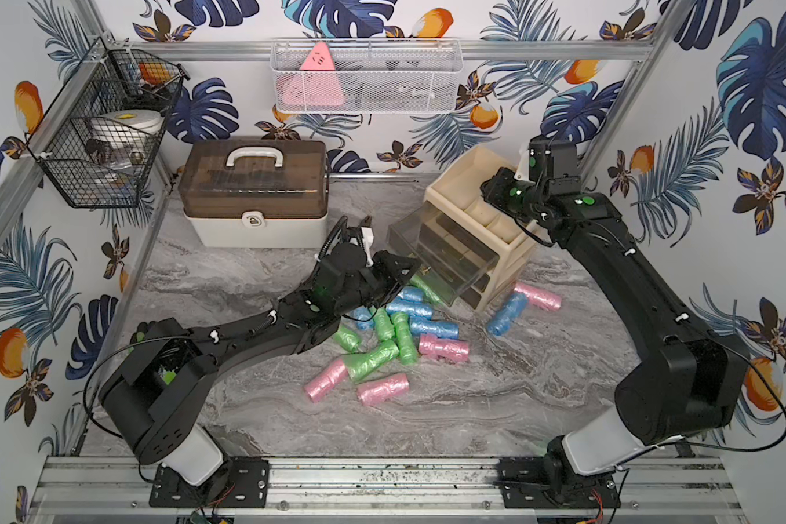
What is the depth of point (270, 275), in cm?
103.9
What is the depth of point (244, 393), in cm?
86.4
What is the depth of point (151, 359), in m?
0.464
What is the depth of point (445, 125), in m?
1.161
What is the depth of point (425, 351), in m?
0.893
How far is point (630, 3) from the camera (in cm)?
89.9
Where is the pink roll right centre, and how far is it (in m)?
(454, 351), 0.887 m
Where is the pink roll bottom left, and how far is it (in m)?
(326, 379), 0.860 m
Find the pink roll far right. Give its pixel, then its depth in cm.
(541, 298), 96.8 cm
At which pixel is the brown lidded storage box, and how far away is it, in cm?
(230, 196), 97.5 cm
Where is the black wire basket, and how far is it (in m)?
(93, 149), 0.950 m
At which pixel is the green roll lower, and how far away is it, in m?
(357, 366), 0.860 m
